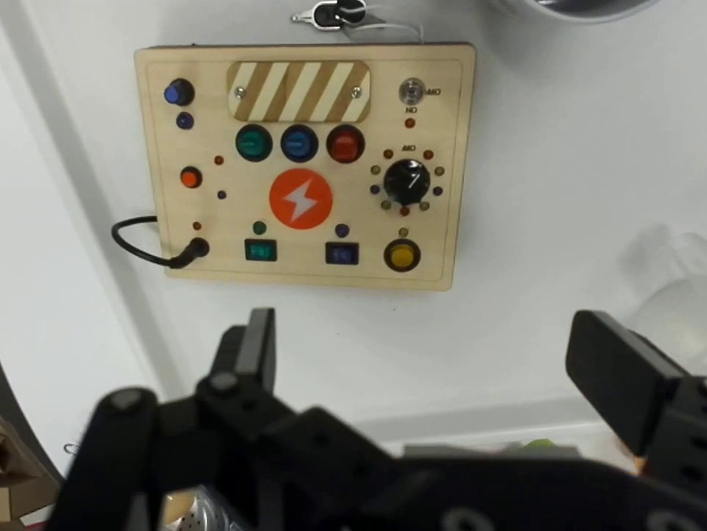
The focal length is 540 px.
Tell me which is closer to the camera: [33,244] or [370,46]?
[370,46]

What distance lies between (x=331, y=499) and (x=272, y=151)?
26.8 centimetres

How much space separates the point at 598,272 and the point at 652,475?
294 millimetres

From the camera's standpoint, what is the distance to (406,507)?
7.5 cm

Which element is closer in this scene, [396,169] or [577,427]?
[396,169]

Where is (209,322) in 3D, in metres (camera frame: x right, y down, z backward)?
(-0.111, 0.044, -0.411)

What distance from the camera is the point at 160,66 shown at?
1.017 feet

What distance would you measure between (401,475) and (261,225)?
0.900ft

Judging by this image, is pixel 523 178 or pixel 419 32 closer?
pixel 419 32

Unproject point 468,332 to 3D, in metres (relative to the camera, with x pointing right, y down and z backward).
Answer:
(0.080, 0.047, -0.388)

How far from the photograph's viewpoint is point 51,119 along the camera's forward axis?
0.343m

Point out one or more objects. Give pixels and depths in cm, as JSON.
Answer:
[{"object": "round yellow button", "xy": [402, 255], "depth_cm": 34.3}, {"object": "light-wood board", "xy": [303, 275], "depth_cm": 35.8}]

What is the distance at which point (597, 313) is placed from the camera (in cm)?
16.1

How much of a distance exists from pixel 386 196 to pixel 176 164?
0.435 feet

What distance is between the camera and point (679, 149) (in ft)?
1.067

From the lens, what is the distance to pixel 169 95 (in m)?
0.300

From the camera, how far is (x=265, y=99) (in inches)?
12.16

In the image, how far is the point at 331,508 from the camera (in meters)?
0.080
